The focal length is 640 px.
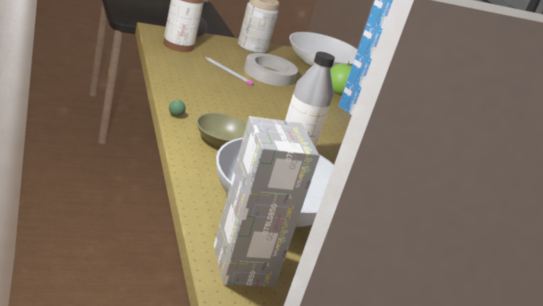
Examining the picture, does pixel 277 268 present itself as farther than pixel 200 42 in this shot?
No

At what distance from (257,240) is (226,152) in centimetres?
22.6

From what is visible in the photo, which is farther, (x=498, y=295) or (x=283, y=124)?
(x=283, y=124)

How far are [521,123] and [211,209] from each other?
0.538m

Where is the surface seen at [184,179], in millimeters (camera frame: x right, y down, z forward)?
(-125, 37, 913)

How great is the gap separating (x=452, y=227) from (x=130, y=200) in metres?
1.719

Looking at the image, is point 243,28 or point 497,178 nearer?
point 497,178

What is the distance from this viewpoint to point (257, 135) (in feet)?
2.222

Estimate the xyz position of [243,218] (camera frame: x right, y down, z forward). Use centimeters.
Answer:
(-3.1, 7.1, 69.4)

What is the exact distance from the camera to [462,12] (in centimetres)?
33.8

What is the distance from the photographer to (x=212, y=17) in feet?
7.805

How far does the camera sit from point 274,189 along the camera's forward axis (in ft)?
2.243

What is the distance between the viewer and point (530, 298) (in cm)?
48.1

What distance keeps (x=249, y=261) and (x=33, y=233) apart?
1.241 metres

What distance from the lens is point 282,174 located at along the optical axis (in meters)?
0.676

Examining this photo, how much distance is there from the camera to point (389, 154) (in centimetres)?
37.5

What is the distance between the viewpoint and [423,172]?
389 millimetres
